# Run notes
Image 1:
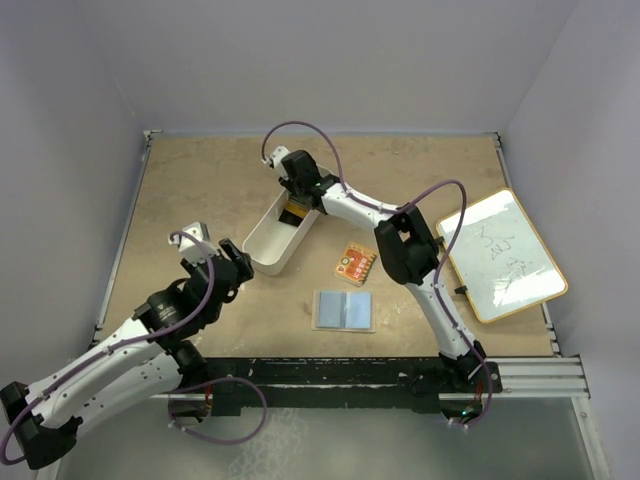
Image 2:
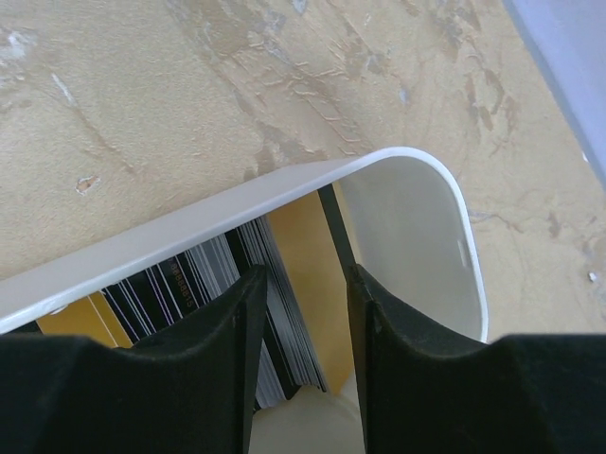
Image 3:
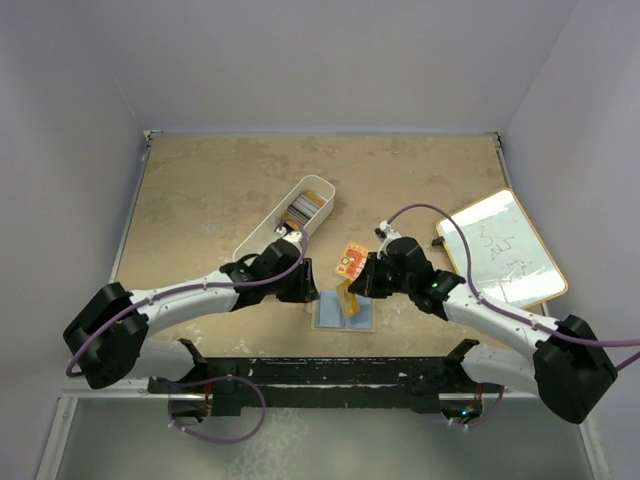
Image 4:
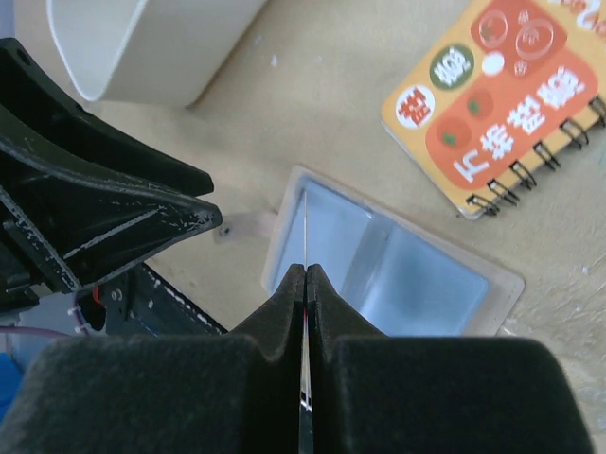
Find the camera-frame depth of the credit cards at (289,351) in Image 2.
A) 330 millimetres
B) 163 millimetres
B
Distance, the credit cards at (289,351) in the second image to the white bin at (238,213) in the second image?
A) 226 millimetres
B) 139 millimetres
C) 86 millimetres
C
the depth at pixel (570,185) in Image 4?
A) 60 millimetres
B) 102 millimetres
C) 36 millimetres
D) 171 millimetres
D
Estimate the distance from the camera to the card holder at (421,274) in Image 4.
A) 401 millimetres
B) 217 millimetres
B
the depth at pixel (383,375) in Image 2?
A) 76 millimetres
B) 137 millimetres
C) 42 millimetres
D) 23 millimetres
A
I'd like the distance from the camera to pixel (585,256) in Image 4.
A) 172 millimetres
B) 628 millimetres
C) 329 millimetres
A
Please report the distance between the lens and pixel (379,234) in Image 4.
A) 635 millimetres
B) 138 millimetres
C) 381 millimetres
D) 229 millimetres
D
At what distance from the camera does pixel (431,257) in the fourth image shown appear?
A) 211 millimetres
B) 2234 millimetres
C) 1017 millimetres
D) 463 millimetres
A
